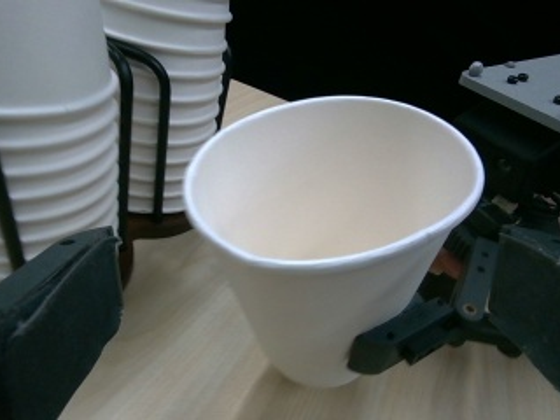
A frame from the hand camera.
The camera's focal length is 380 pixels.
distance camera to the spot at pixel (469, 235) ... 18.0 cm
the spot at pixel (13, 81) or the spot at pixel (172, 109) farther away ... the spot at pixel (172, 109)
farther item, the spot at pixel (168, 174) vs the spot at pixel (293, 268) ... the spot at pixel (168, 174)
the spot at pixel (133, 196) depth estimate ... 25.8 cm
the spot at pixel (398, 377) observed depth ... 22.9 cm
